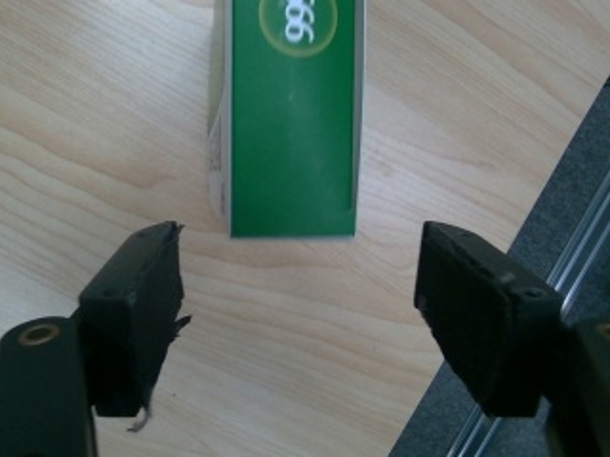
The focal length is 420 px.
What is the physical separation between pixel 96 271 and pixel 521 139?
256 mm

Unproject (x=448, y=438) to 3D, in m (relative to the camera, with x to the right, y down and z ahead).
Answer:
(0.374, 0.553, 1.121)

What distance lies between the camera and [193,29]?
209 mm

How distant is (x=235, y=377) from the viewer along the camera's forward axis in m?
0.238

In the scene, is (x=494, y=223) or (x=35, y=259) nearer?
(x=35, y=259)

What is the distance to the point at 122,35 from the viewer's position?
20.2cm

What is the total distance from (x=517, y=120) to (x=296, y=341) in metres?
0.184

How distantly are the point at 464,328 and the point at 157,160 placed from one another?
17.8 cm

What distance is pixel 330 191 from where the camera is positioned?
0.091 metres

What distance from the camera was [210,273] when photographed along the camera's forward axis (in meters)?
0.227

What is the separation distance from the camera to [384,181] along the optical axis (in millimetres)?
243

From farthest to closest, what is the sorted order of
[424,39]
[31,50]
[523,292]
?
[424,39]
[31,50]
[523,292]

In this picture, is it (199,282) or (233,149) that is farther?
(199,282)

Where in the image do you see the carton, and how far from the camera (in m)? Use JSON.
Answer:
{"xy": [292, 115], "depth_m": 0.087}

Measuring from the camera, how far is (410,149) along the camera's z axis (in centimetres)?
24.4

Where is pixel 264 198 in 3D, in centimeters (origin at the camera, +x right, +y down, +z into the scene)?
(-0.9, -0.6, 8.9)

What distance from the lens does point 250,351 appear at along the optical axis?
238 mm

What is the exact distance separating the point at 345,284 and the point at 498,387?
0.172m
